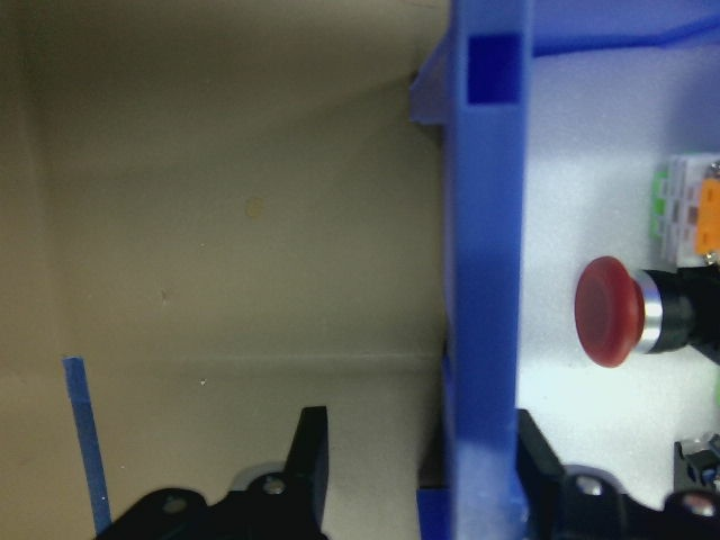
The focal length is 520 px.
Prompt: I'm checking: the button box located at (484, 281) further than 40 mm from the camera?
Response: yep

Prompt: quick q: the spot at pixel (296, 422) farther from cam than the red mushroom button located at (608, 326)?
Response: yep

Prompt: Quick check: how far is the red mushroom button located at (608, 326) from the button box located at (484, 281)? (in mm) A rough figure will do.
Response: 103

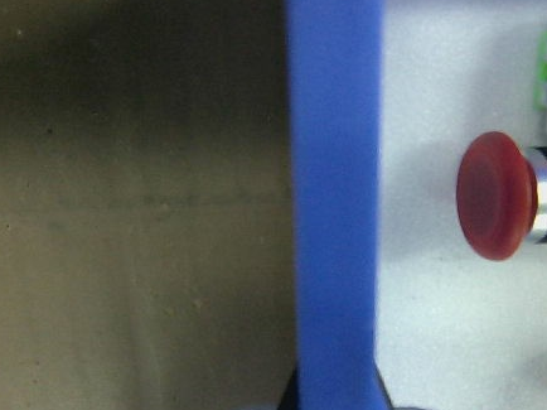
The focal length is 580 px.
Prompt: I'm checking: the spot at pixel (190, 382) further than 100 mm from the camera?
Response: yep

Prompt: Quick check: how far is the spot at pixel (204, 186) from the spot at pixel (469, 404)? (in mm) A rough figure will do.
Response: 141

